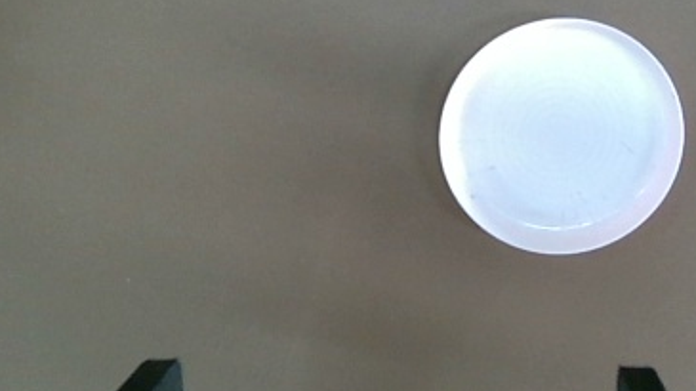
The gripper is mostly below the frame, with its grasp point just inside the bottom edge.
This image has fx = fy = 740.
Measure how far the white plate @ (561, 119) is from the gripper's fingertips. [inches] 16.7
